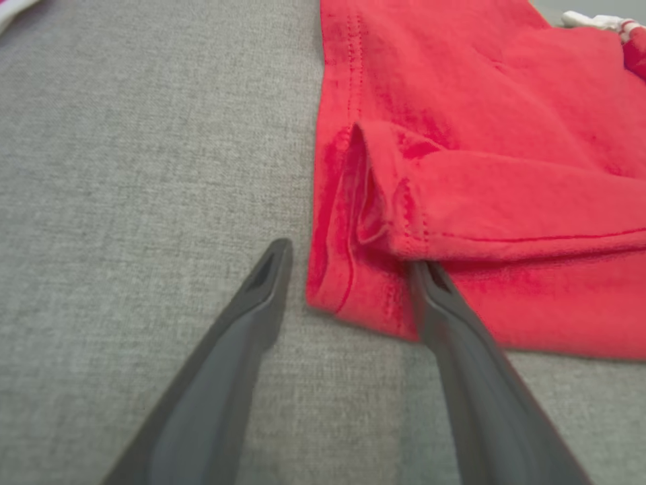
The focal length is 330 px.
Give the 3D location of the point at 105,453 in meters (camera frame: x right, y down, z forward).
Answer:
(-0.048, 0.046, 0.073)

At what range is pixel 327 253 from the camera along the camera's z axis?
97 mm

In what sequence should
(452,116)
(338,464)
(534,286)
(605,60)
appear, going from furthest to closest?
1. (605,60)
2. (452,116)
3. (534,286)
4. (338,464)

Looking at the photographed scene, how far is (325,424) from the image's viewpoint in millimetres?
81

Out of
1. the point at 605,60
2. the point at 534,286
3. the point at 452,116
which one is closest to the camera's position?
the point at 534,286

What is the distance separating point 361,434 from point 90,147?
0.119 metres

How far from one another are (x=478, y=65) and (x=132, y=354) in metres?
0.166

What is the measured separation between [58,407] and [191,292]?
0.038 metres

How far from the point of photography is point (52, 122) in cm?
11.0

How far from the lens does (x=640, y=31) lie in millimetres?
180

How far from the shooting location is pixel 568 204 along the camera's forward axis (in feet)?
0.326

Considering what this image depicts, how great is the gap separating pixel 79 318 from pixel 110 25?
0.135 m

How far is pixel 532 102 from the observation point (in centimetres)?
13.3

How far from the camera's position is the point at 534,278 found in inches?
3.92

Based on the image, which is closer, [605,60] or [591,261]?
[591,261]

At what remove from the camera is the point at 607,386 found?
0.314 feet

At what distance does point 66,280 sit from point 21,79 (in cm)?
8.9

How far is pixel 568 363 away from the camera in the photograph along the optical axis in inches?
3.86

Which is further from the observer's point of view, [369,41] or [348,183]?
[369,41]

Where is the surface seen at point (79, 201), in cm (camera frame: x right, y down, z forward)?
(-7.2, -1.2, 9.8)

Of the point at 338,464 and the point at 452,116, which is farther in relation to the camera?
the point at 452,116

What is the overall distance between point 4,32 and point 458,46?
7.65 inches

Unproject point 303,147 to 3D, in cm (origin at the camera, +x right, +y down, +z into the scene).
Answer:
(-0.7, -3.5, 12.1)
